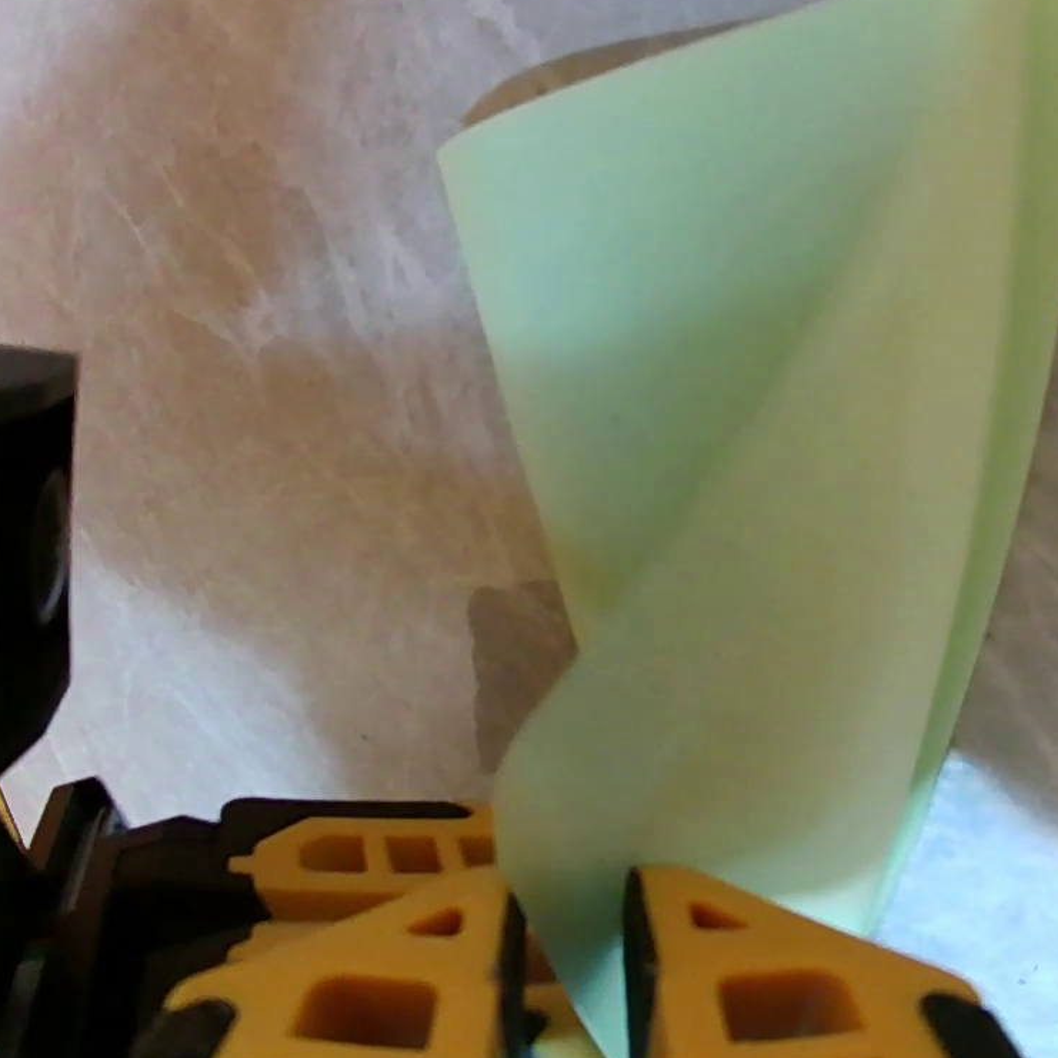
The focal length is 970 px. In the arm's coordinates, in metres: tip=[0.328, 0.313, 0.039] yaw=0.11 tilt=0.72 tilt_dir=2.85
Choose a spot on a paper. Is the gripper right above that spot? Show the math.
Paper: pixel (795, 413)
Spot straight below the gripper: (575, 873)
Error right in the picture ≈ 0.007 m
Error up in the picture ≈ 0.044 m
Picture right, in the arm's axes = (cos(yaw), sin(yaw)) = (cos(0.11), sin(0.11)) = (0.994, 0.110)
Picture up, in the arm's axes = (-sin(yaw), cos(yaw)) = (-0.110, 0.994)
Move = error right × picture right + error up × picture up = 0.007 × (0.994, 0.110) + 0.044 × (-0.110, 0.994) = (0.002, 0.045) m
Goal = tip + move = (0.328, 0.313) + (0.002, 0.045) = (0.330, 0.358) m
Distance to move = √(0.002² + 0.045²) = 0.045 m
Lined up (within 0.02 m)? 0.045 ≥ 0.02, so no
